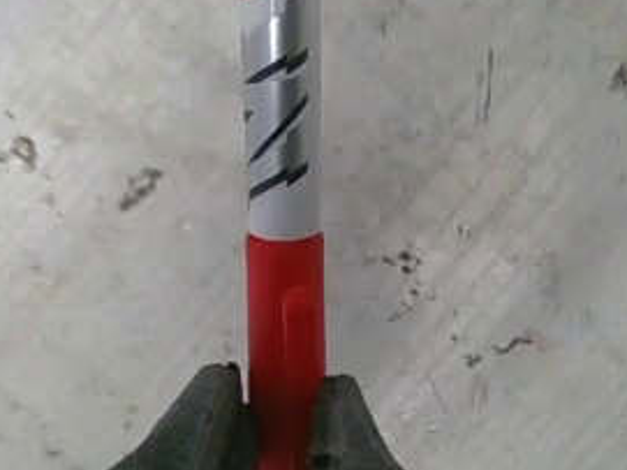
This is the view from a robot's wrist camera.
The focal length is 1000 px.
- Work out how far pixel (517, 195) is from the camera's viewpoint.
- 19.7 centimeters.
- distance from camera to pixel (408, 385)?
- 20.6 centimeters.
- Which is nearer in depth, the marker at pixel (281, 59) or pixel (579, 313)?
- The marker at pixel (281, 59).
- Looking at this photo, what's the depth of pixel (107, 387)?
- 20.6 centimeters.
- Let me know the depth of pixel (408, 350).
- 20.4 centimeters.
- Figure out whether pixel (375, 235) or pixel (292, 441) is nearer the camera.
- Pixel (292, 441).
